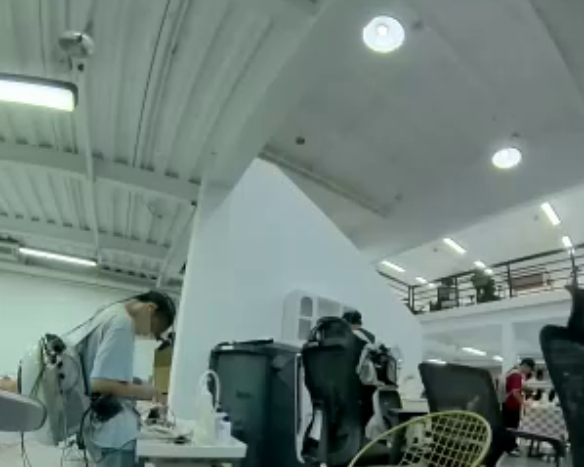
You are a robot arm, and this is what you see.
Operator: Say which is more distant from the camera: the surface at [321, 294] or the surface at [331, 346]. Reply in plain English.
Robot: The surface at [321, 294] is the more distant one.
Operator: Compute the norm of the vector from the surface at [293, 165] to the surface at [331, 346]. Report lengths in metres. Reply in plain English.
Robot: I get 5.44 m.
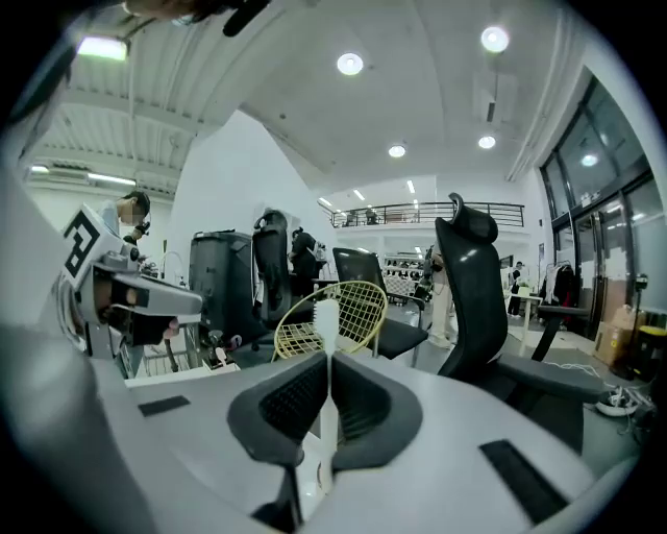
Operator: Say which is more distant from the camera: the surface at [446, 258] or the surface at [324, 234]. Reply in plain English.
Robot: The surface at [324, 234] is the more distant one.
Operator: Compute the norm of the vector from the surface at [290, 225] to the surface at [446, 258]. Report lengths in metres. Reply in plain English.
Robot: I get 2.97 m.
